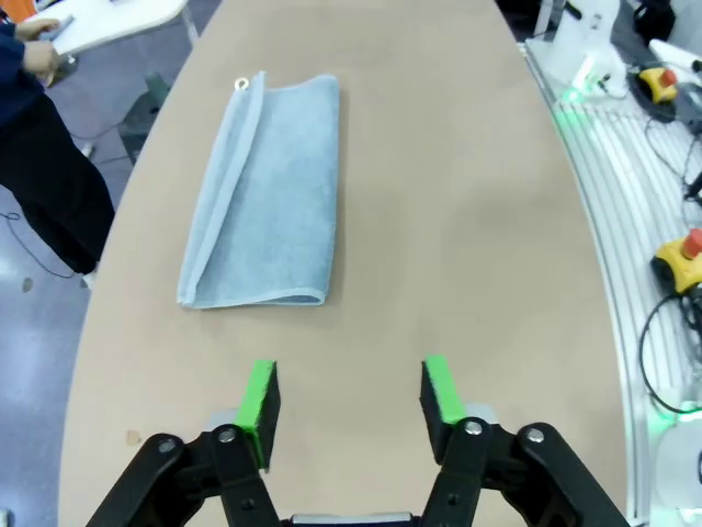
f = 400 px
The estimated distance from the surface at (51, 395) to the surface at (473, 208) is 1.671 meters.
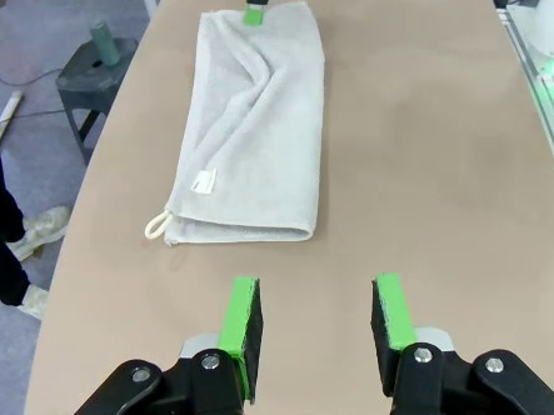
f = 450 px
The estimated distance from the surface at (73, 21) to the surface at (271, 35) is 2.163 meters.
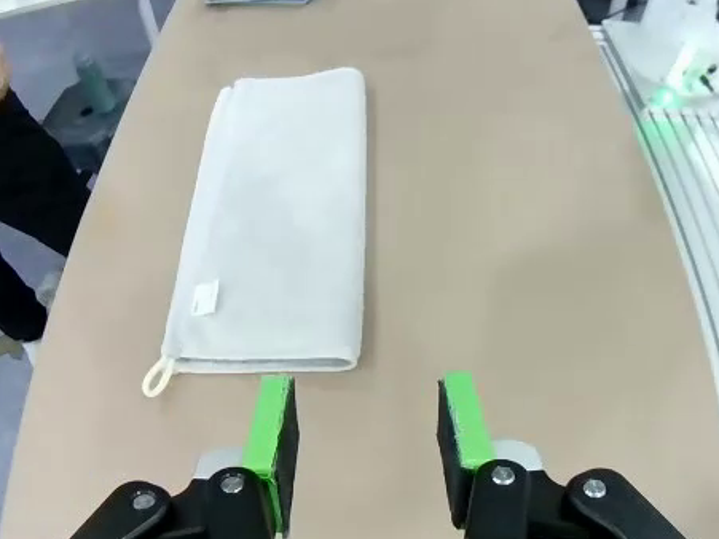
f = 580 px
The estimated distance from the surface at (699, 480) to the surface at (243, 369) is 0.378 meters.
